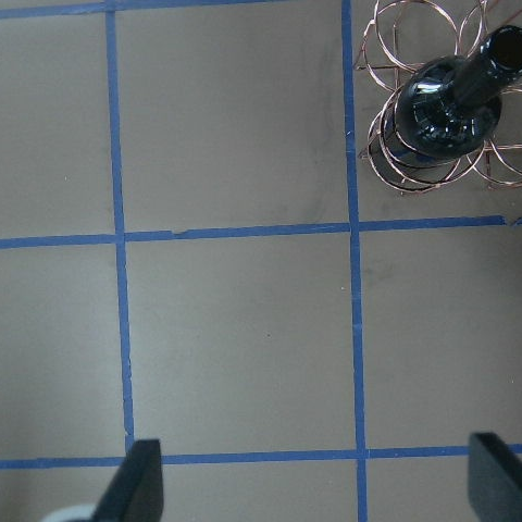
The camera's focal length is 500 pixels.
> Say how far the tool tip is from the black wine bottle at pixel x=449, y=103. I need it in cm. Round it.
Distance from the claw tips to the black wine bottle at pixel x=449, y=103 is estimated at 26 centimeters.
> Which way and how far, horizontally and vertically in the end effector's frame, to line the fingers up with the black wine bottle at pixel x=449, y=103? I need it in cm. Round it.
The in-plane displacement from the gripper axis to the black wine bottle at pixel x=449, y=103 amounts to 10 centimeters right and 15 centimeters up.
